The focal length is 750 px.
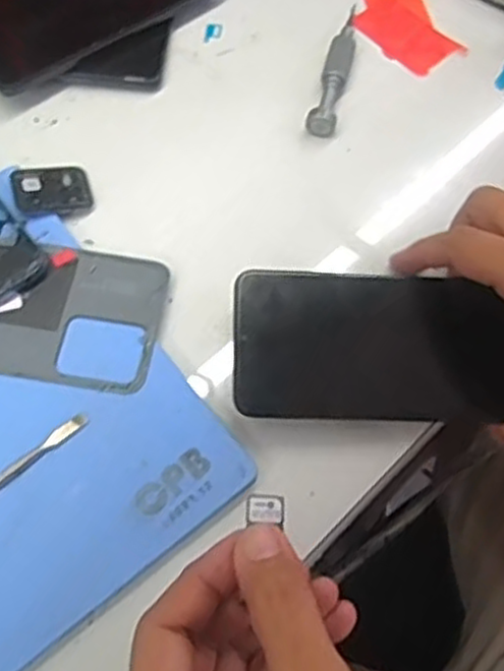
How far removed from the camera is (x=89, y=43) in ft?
1.463

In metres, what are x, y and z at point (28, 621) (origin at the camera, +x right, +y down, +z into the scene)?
(-0.093, 0.118, 0.328)

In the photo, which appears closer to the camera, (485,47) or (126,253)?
(126,253)

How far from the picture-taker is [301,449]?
36.4cm

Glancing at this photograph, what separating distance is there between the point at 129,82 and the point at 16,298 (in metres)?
0.155

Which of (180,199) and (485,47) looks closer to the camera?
(180,199)

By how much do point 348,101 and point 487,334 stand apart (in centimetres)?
16.5

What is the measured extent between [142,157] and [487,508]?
1.199ft

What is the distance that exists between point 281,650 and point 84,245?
235mm

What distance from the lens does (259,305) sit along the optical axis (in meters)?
0.367

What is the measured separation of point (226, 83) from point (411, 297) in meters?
0.183

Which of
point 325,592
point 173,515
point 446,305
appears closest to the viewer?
point 325,592

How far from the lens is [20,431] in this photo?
13.90 inches

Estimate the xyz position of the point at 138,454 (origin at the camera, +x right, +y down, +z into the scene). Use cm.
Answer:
(-5.2, 5.3, 35.3)

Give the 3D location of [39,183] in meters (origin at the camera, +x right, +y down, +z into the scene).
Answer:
(-0.118, -0.086, 0.409)

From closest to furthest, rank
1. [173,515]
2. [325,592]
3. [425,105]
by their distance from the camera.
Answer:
[325,592]
[173,515]
[425,105]

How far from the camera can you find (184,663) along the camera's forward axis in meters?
0.267

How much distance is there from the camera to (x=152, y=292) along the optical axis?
0.386 m

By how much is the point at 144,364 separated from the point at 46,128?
16.7 cm

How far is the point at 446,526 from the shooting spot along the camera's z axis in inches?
24.67

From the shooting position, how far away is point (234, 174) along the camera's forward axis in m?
0.419

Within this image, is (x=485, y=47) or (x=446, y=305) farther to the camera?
(x=485, y=47)

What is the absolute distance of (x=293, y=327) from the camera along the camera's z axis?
36.9 centimetres
